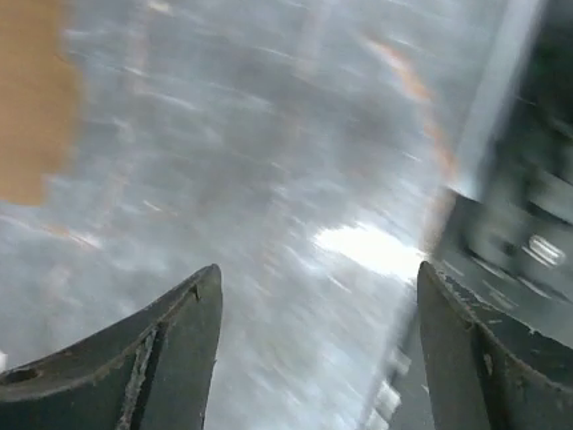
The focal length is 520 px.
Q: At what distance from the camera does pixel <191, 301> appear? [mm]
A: about 118mm
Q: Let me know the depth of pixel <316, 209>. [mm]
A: about 228mm
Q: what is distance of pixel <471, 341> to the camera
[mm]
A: about 92mm
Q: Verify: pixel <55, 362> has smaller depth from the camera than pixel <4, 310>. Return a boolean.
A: true
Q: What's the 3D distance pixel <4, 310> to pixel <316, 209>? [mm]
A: about 129mm
